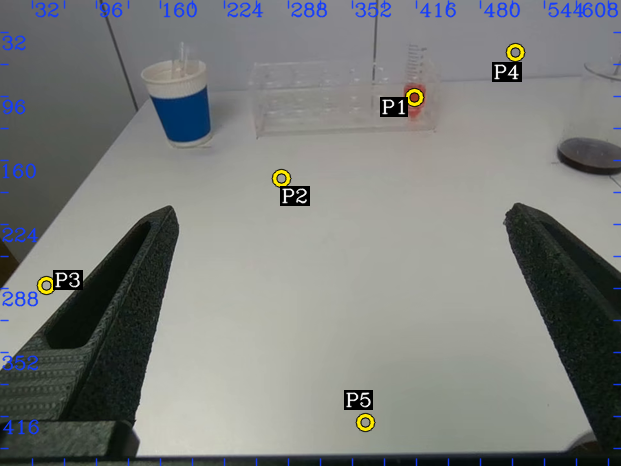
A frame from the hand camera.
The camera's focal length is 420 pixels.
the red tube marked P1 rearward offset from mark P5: 26.8 centimetres
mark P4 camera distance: 64.9 centimetres
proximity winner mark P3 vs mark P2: Mark P3
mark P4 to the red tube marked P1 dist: 25.2 centimetres
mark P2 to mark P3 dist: 25.0 centimetres
